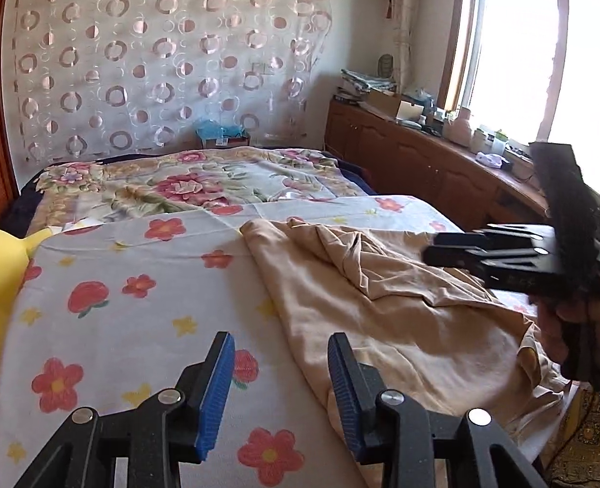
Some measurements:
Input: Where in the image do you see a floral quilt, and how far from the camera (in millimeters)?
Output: 202,180, 1095 millimeters
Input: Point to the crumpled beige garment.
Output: 386,310
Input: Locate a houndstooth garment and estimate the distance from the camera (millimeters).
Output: This image doesn't seem to have a houndstooth garment in it.
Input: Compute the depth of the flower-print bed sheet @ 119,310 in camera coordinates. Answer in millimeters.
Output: 234 millimeters.
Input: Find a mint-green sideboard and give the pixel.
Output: The camera can't see the mint-green sideboard from here.
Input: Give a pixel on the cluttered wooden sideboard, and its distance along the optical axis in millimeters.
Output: 434,160, 1450 millimeters
